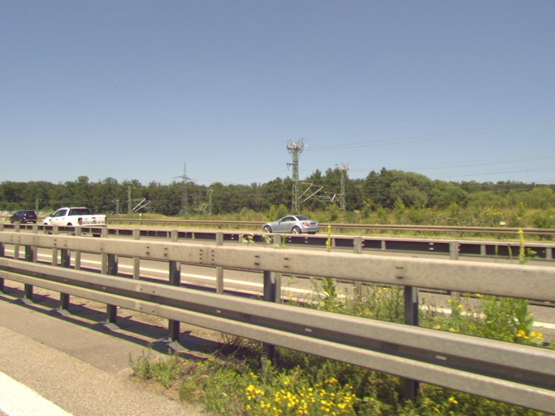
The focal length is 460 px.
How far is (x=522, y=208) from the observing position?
29.6 m

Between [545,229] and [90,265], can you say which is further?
[545,229]

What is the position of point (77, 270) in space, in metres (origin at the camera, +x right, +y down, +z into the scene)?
(-5.13, 1.56, 11.55)

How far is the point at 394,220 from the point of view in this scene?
115ft

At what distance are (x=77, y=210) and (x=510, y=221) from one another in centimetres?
2628

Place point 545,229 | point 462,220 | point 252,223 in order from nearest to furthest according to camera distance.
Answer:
point 545,229 → point 462,220 → point 252,223

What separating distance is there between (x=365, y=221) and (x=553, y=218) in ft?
41.8

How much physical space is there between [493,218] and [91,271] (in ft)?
84.1

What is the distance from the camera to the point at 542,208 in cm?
2953

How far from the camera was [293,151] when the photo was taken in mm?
62575

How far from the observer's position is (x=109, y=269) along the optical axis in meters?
12.6

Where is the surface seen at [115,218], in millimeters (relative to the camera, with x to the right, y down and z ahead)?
(-8997, 590, 25093)

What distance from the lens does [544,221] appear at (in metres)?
26.4

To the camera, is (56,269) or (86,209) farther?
(86,209)

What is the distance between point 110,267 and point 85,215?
14.0 m

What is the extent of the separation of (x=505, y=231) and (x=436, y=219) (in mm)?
8206

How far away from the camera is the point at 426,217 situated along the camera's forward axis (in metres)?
33.1

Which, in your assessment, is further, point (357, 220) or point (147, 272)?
point (357, 220)

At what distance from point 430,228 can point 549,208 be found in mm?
8010

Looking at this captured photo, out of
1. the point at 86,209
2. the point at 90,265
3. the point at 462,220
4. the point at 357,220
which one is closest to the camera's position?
the point at 90,265

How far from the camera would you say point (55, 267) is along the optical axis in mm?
12418

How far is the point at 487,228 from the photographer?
25209 millimetres

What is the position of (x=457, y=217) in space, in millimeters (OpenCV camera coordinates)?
(12186, 627, 31335)
